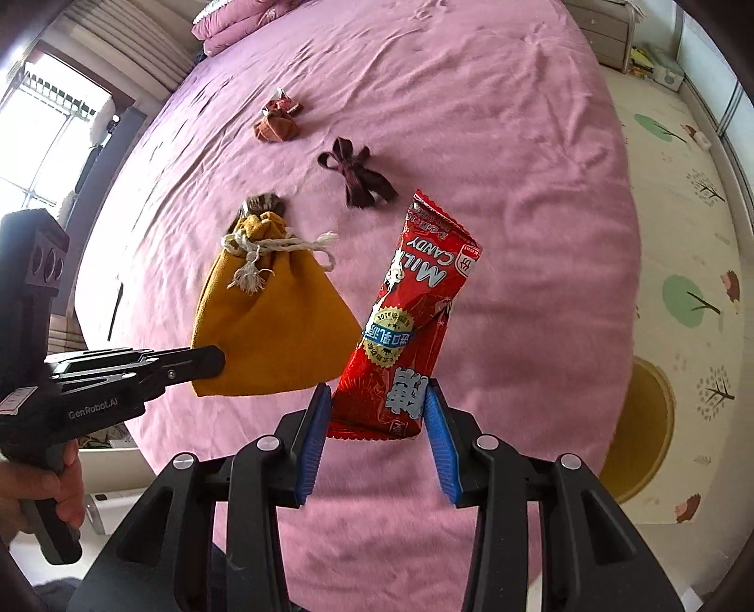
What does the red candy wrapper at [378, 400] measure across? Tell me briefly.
I'd say 1.2 inches.
